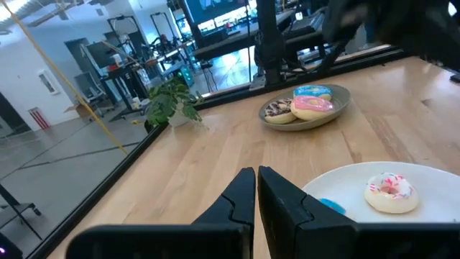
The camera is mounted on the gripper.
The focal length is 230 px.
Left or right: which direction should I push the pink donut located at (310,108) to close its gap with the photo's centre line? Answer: Left
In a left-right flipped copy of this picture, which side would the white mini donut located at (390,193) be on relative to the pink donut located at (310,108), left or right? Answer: Left
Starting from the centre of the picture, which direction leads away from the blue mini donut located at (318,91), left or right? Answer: Left
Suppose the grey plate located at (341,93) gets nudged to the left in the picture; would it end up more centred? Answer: Yes
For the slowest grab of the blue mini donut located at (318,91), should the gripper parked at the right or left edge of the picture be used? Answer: Left
